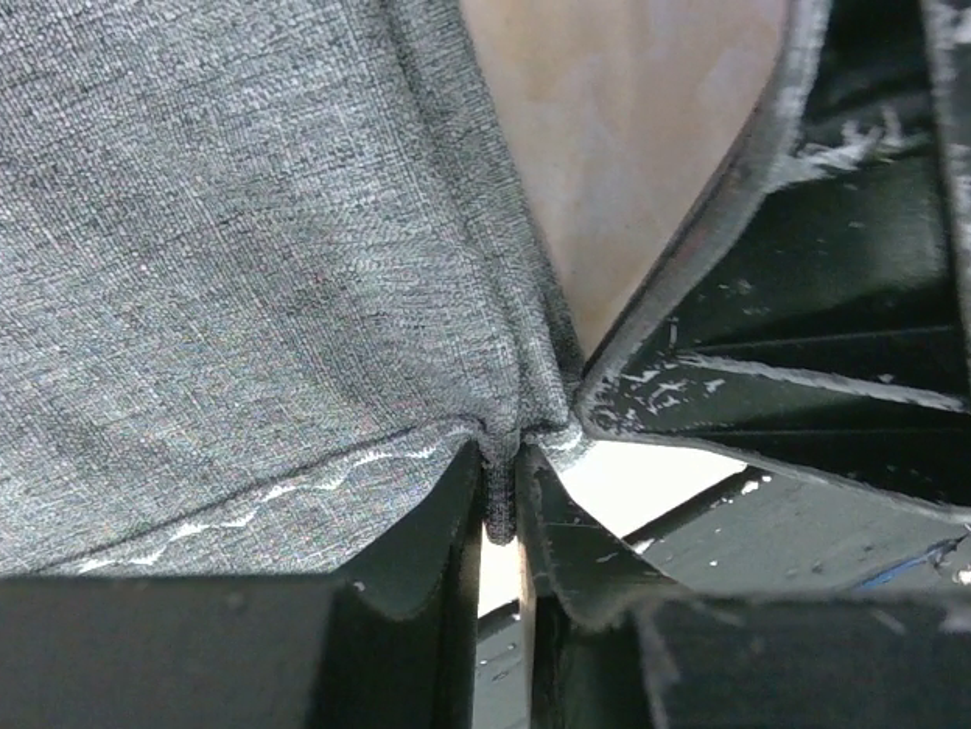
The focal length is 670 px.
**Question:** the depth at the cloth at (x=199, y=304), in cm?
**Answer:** 13.5

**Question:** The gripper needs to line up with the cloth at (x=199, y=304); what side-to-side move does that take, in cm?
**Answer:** left by 6.1

